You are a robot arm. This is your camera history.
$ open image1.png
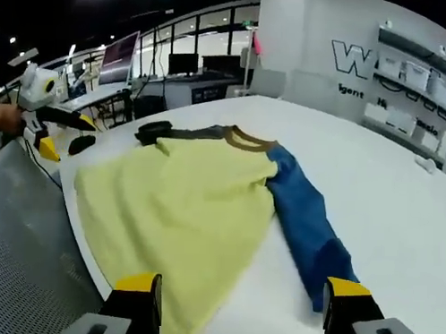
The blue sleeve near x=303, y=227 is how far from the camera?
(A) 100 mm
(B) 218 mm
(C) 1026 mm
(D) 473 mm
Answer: B
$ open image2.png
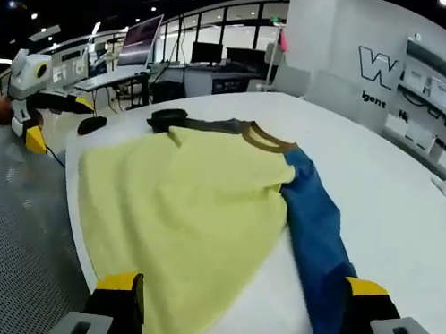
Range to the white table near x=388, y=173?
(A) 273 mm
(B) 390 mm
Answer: B
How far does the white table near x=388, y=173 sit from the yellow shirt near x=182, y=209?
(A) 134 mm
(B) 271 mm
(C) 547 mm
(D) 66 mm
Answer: C
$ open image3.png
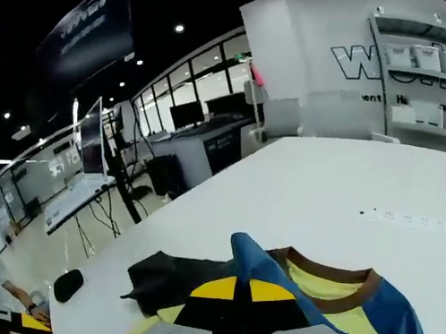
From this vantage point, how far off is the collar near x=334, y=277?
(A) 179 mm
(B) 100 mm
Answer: A
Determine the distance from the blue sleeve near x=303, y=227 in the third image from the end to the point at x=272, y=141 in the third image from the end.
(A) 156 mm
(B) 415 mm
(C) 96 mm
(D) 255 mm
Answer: D
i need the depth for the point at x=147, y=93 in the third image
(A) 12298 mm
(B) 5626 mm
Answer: B
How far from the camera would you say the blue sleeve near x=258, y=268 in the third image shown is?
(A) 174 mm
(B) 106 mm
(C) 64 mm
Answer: B
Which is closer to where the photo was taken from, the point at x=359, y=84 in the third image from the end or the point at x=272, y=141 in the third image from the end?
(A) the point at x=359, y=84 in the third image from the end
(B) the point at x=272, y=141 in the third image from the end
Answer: B
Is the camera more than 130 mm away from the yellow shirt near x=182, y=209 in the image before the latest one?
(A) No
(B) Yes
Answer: B
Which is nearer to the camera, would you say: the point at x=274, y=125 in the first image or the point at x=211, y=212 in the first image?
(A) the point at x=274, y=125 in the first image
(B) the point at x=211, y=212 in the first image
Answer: B
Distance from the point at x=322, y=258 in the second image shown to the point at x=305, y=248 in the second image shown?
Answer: 23 mm
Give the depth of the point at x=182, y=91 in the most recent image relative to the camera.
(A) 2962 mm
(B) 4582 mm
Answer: B
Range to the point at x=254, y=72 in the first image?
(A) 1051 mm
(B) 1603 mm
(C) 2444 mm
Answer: C
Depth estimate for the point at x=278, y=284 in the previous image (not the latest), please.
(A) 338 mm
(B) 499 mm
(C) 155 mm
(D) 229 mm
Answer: C
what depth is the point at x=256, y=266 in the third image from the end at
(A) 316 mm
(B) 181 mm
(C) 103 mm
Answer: B
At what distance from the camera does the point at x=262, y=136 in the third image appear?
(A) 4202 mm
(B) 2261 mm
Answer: B
